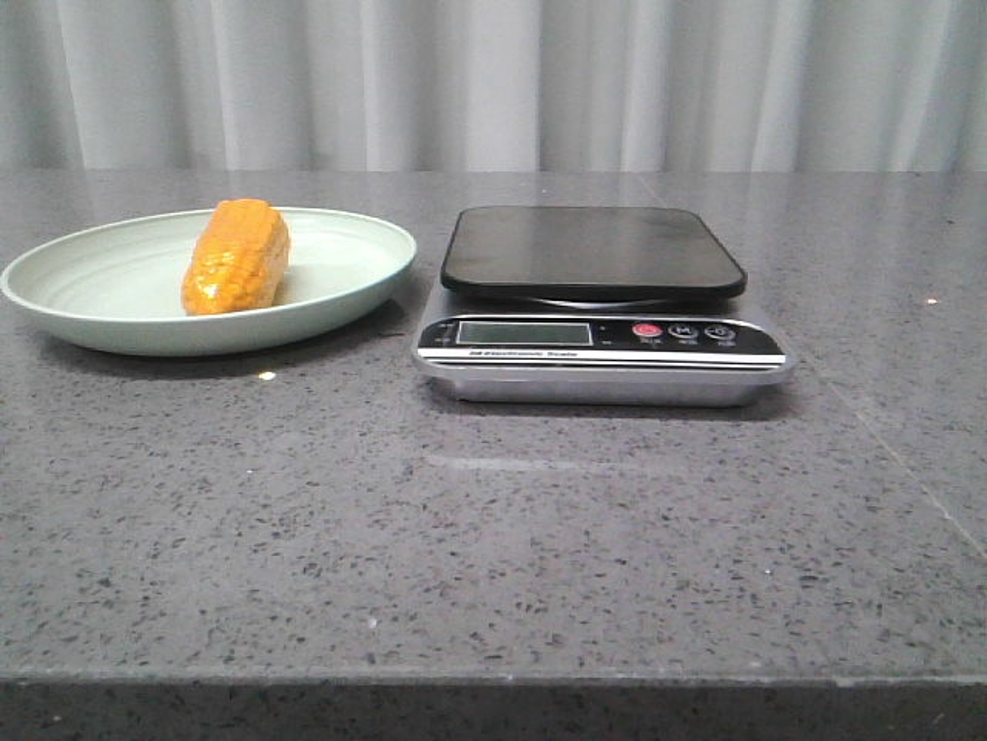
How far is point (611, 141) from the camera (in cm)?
80.0
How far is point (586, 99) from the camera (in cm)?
81.1
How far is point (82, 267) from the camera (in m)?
0.418
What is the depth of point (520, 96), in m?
0.732
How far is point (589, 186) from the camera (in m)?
0.834
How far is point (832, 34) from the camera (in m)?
0.789
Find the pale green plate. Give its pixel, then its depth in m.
(117, 284), 0.425 m
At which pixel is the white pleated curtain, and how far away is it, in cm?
(87, 85), 73.6 cm
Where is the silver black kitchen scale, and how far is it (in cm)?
(592, 306), 33.1 cm
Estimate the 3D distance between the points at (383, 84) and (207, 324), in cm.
49.9
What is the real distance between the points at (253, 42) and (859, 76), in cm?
61.5
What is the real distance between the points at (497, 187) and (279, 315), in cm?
49.6
